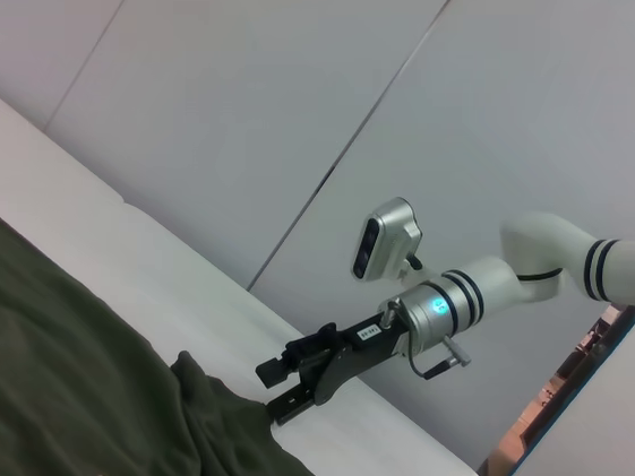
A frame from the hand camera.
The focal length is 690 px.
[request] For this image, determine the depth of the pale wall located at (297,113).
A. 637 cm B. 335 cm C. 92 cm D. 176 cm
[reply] C
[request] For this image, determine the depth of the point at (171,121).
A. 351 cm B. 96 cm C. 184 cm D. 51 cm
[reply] B
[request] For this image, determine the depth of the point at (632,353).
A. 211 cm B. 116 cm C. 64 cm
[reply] A
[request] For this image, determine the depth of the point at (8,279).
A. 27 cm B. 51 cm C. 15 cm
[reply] B
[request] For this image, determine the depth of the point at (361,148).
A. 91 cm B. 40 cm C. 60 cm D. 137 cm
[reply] A
